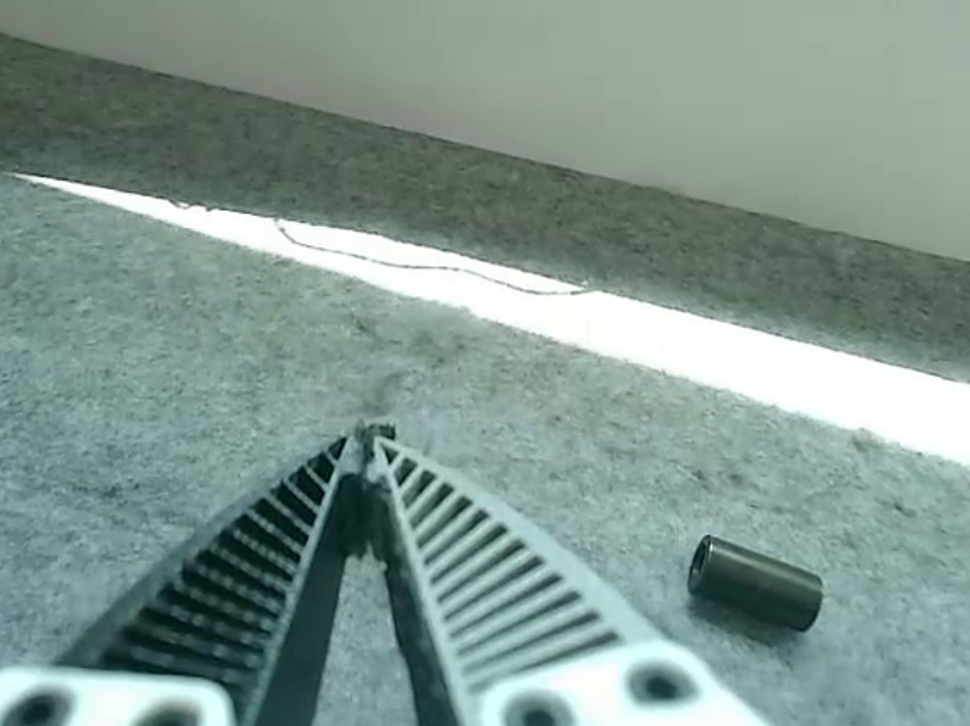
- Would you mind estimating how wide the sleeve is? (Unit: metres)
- around 0.019 m
